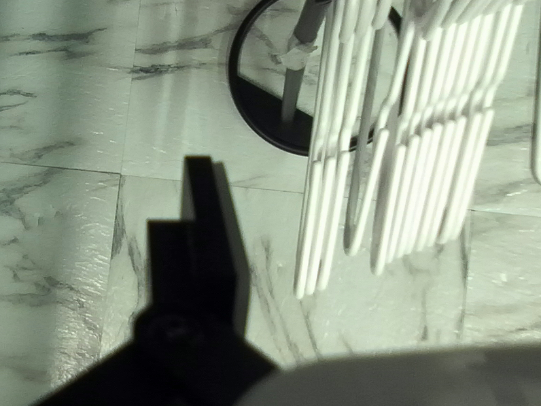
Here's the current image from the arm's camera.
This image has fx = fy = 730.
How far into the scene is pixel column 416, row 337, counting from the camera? 67.1 cm
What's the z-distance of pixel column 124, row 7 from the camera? 69.1 cm
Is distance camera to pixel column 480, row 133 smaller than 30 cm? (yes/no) no
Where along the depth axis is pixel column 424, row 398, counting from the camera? 8.3 cm
